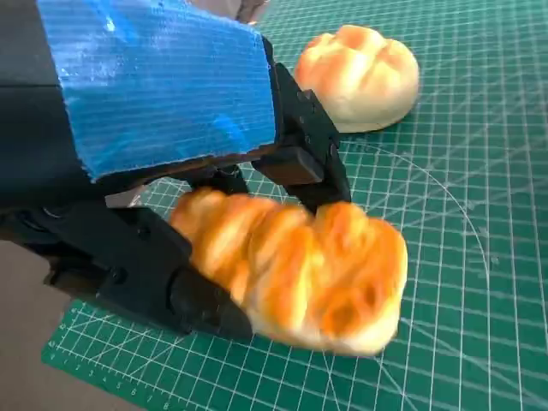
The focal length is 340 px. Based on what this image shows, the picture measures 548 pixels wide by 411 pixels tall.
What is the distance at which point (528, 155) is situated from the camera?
0.563 ft

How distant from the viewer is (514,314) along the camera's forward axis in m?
0.132

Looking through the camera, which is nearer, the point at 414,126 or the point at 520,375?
the point at 520,375

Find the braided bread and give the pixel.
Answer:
(299,278)

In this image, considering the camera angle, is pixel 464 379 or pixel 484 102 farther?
pixel 484 102

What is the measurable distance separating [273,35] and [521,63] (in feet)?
0.673

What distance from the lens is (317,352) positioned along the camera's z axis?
0.144 meters

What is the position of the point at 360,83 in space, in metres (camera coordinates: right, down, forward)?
(0.048, -0.069, 0.186)

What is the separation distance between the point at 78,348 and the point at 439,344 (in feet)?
0.578

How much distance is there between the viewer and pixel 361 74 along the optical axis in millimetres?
185

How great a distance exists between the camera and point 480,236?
154 mm

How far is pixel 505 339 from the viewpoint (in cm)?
12.8

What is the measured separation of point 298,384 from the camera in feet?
0.455

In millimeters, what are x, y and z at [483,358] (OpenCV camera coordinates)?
(80, 57, 126)

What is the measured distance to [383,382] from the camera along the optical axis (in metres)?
0.131

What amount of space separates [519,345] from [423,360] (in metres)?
0.035
